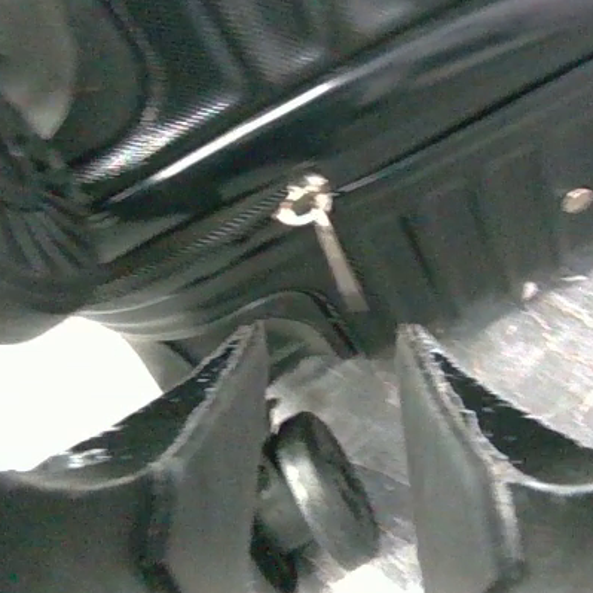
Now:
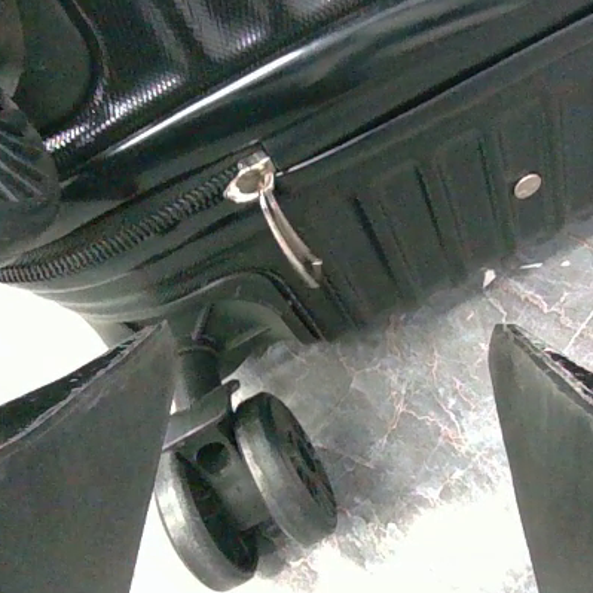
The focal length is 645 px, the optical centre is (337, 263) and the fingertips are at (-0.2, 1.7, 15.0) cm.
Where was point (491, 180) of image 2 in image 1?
[540, 195]
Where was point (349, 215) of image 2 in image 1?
[397, 232]
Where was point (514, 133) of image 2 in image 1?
[568, 147]
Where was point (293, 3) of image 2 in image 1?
[353, 20]
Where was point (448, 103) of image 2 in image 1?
[502, 119]
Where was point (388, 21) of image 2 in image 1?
[448, 38]
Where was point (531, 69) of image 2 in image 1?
[589, 83]
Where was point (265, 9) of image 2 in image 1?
[324, 27]
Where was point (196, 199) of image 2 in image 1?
[246, 222]
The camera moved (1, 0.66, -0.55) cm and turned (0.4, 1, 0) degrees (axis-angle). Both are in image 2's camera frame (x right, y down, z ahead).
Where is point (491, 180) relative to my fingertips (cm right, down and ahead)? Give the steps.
In image 1: (540, 195)
Lens distortion: small
With the camera's turn undone = (540, 195) rotated by (-0.4, -1, 0) degrees = (528, 200)
Parallax in x = 528 − 491 = 37 px
Pixels from centre = 528 − 337 = 191 px
Depth = (focal length × move right − pixels from centre × move ahead) ÷ parallax = (645 × 1 − 191 × (-0.55)) ÷ 37 = (645 − (-105.05)) ÷ 37 = 750.05 ÷ 37 = 20.3 cm
Right of the camera = (x − centre x) × depth ÷ focal length = (491 − 337) × 20.3 ÷ 645 = 4.8 cm
Down from the camera = (y − centre y) × depth ÷ focal length = (180 − 263) × 20.3 ÷ 645 = -2.6 cm
Offset = (right, down, depth) − fingertips = (4.8, -2.6, 20.3) − (-0.2, 1.7, 15.0) = (5.0, -4.3, 5.3) cm
Between the fingers? no
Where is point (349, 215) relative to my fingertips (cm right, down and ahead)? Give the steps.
In image 1: (397, 232)
Lens distortion: small
With the camera's turn undone = (397, 232) rotated by (-0.4, -1, 0) degrees = (386, 237)
Parallax in x = 386 − 349 = 37 px
Pixels from centre = 386 − 337 = 49 px
Depth = (focal length × move right − pixels from centre × move ahead) ÷ parallax = (645 × 1 − 49 × (-0.55)) ÷ 37 = (645 − (-26.95)) ÷ 37 = 671.95 ÷ 37 = 18.2 cm
Right of the camera = (x − centre x) × depth ÷ focal length = (349 − 337) × 18.2 ÷ 645 = 0.3 cm
Down from the camera = (y − centre y) × depth ÷ focal length = (215 − 263) × 18.2 ÷ 645 = -1.4 cm
Offset = (right, down, depth) − fingertips = (0.3, -1.4, 18.2) − (-0.2, 1.7, 15.0) = (0.5, -3.1, 3.2) cm
Between the fingers? no
